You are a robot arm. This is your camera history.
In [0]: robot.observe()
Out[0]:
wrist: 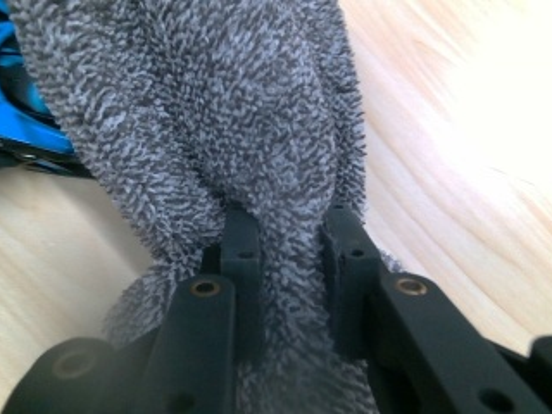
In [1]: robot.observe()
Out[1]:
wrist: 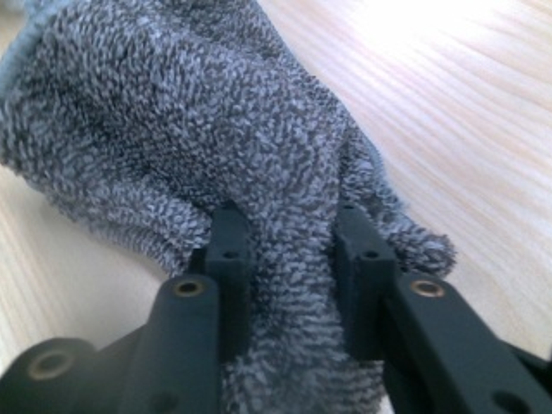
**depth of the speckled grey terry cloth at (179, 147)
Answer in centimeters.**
8.7cm

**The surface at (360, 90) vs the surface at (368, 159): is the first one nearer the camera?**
nope

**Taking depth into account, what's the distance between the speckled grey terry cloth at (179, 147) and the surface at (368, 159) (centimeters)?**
5.2cm

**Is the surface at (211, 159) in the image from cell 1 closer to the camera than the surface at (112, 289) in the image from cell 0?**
yep

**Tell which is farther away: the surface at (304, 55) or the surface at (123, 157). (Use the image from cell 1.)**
the surface at (304, 55)

